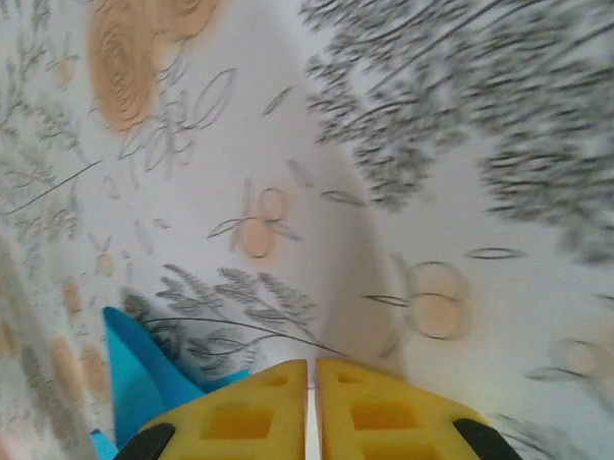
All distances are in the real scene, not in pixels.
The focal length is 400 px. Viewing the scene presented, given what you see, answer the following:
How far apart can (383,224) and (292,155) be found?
1.04 inches

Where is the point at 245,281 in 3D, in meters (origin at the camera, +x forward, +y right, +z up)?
(0.107, -0.016, -0.014)

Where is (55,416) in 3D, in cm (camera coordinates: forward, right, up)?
(24.3, -15.5, -11.5)

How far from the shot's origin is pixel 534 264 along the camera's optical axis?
0.06 m

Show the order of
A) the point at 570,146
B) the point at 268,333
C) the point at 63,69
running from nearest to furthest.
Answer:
the point at 570,146 < the point at 268,333 < the point at 63,69

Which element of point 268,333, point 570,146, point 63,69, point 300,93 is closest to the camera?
point 570,146

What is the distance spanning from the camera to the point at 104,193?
14.9cm

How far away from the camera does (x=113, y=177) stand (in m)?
0.14

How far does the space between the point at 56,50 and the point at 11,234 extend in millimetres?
132

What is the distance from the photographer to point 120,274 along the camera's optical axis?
0.15m

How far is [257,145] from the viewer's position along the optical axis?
95 mm

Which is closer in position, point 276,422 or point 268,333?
point 276,422

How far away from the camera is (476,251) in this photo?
6.7 cm

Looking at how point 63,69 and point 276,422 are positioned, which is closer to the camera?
point 276,422

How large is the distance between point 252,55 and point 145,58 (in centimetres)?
4.6

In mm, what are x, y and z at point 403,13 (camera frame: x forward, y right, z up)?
(68, 17, 37)

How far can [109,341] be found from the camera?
13.4 cm

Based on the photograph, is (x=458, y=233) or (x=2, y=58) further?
(x=2, y=58)

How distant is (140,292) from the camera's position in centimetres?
14.5

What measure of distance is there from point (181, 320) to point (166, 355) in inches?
0.83

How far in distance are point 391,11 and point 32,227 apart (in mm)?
215

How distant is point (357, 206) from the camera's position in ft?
0.26
